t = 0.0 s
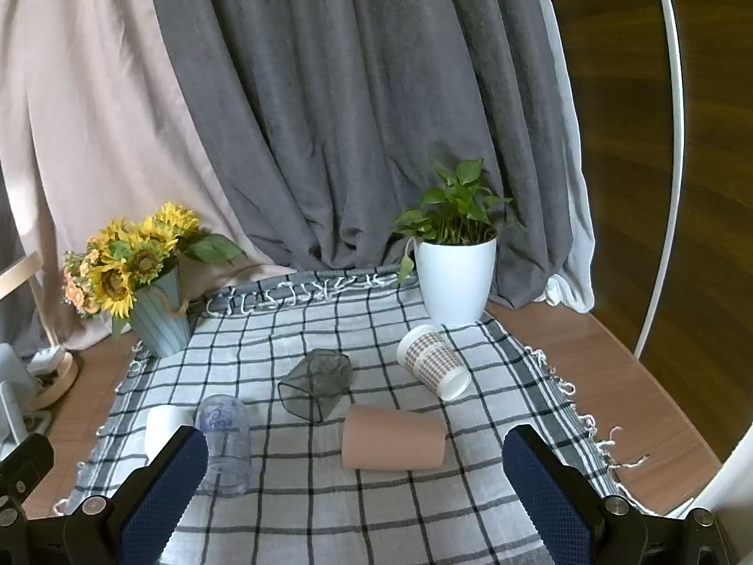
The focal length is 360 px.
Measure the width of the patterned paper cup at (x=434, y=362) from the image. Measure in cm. About 6.2 centimetres
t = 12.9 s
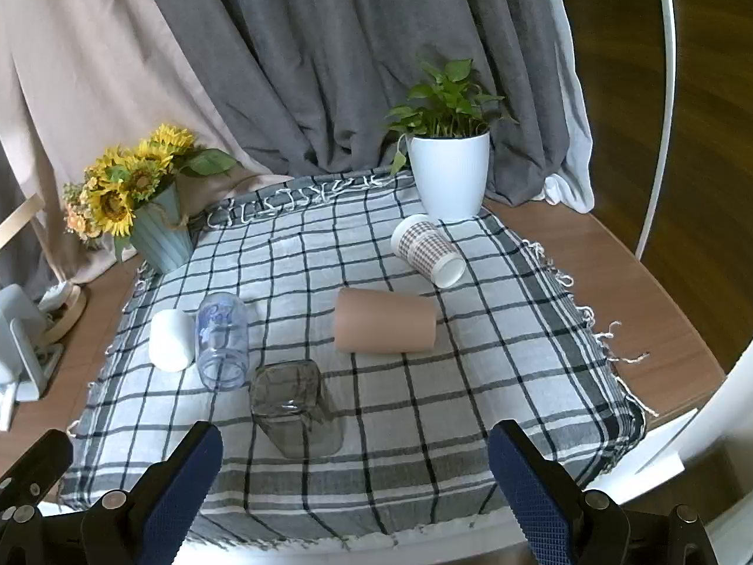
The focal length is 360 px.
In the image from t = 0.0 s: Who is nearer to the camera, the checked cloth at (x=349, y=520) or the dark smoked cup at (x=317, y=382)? The checked cloth
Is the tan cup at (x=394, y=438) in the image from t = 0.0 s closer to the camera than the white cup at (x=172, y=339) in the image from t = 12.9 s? Yep
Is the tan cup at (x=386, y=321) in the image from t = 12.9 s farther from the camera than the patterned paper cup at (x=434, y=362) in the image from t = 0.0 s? Nope
